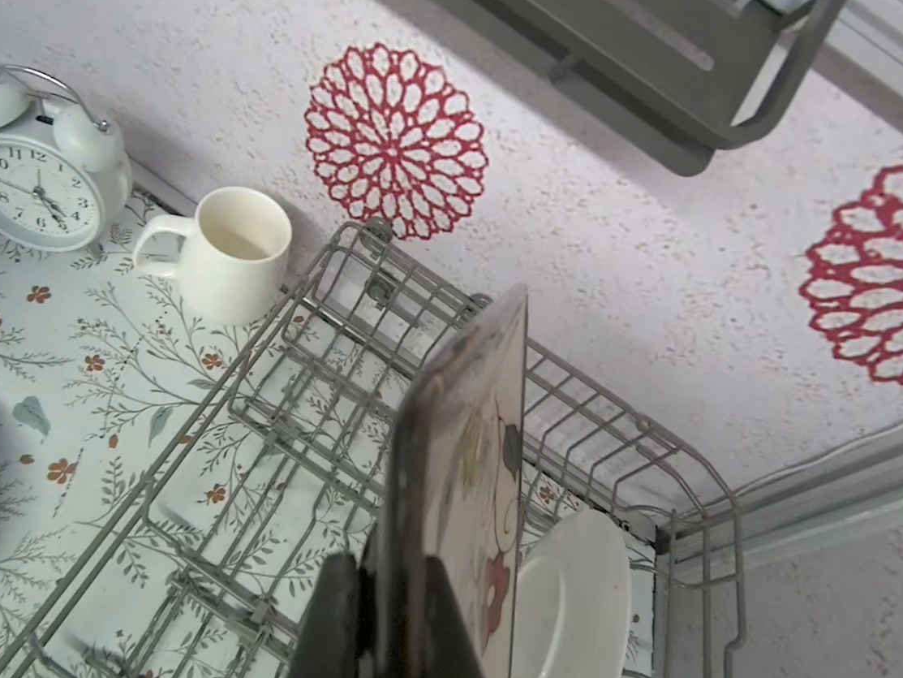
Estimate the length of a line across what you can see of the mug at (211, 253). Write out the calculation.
Physical span: about 11.1 cm
Opposite edges: (192, 313), (233, 186)
Span in pixels = sqrt((233 - 192)^2 + (313 - 186)^2) = 133 px
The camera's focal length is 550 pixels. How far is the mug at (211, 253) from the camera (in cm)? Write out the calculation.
Distance from the camera = focal length * physical span / span in pixels = 550 * 11.1 / 133 = 45.9 cm
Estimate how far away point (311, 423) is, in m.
0.48
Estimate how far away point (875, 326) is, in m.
0.40
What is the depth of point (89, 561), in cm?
36.6
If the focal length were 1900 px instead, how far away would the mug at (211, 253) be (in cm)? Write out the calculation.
Distance from the camera = focal length * physical span / span in pixels = 1900 * 11.1 / 133 = 158.6 cm
